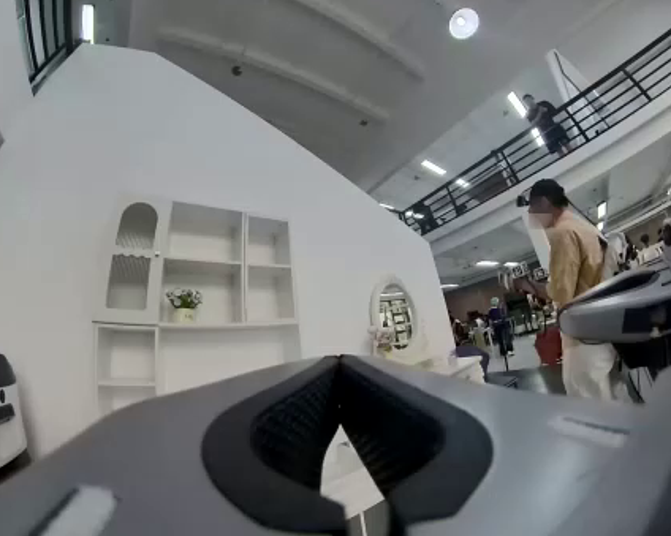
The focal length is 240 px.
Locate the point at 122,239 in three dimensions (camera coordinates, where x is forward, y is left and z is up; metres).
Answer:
(0.890, 0.987, 0.107)

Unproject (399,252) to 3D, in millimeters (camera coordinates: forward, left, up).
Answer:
(2424, -666, 159)

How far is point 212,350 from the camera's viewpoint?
1.213m

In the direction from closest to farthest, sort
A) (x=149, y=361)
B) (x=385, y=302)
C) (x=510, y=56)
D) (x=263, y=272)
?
(x=149, y=361) → (x=263, y=272) → (x=385, y=302) → (x=510, y=56)

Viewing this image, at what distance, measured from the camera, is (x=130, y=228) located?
0.923 metres

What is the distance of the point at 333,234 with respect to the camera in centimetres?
197.6

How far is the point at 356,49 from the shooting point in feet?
12.372

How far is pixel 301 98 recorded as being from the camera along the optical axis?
15.045ft

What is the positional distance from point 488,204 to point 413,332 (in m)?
3.343

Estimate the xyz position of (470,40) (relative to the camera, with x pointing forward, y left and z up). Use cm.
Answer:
(326.2, -286.9, 471.8)

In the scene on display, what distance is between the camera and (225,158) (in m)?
1.608

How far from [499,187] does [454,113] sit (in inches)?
99.61

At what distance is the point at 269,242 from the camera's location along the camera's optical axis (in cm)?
161.0

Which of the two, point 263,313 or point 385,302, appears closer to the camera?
point 263,313

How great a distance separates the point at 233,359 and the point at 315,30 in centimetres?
559.2

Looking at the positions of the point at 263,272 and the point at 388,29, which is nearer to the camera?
the point at 263,272

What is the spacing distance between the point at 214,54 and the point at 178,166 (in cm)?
426.5

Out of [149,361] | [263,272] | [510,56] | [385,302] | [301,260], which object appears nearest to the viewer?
[149,361]

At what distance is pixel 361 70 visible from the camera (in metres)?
4.197

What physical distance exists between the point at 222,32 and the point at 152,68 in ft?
10.673

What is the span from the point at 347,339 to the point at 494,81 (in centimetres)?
657.4

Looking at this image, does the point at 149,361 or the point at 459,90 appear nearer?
the point at 149,361

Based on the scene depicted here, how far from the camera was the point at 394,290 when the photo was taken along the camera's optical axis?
2137mm
